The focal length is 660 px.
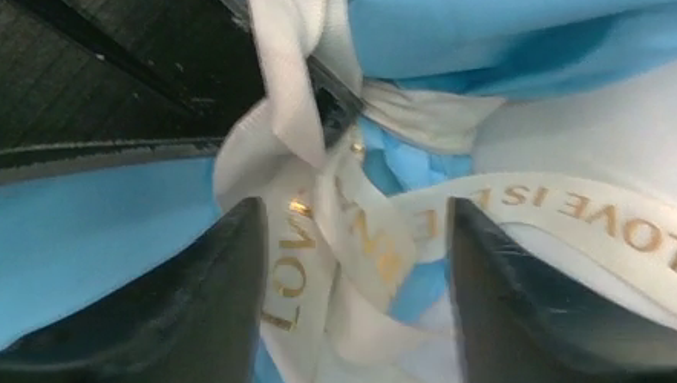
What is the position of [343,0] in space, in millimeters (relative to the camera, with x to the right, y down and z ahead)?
(1, -42, 142)

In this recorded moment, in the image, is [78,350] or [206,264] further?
[206,264]

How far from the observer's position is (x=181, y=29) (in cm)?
13.2

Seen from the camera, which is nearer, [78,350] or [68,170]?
[78,350]

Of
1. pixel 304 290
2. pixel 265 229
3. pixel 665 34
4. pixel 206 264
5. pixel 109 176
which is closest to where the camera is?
pixel 206 264

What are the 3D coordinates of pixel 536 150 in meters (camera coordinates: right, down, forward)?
(0.057, -0.012, 0.185)

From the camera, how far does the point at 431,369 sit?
0.220 m

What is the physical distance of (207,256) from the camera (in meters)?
0.108

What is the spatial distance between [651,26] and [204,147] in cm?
9.5

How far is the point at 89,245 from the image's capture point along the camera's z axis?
0.692 ft

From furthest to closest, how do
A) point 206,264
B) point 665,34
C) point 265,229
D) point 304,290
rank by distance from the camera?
point 304,290 → point 265,229 → point 665,34 → point 206,264

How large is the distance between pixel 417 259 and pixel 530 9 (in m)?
0.071

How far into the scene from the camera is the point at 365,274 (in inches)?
6.54

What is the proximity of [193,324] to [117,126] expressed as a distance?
0.064 metres

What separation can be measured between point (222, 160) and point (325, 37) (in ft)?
0.116

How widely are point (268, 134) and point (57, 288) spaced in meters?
0.111

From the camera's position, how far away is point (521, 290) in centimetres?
9.1

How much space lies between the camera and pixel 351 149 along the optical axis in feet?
0.526

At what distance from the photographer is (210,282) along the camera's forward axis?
97mm

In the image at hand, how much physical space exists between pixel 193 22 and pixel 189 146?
2.7cm

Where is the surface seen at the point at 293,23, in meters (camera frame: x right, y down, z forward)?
(-0.009, -0.035, 0.134)

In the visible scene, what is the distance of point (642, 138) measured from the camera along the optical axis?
0.549 ft

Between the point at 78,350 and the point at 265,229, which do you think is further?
the point at 265,229
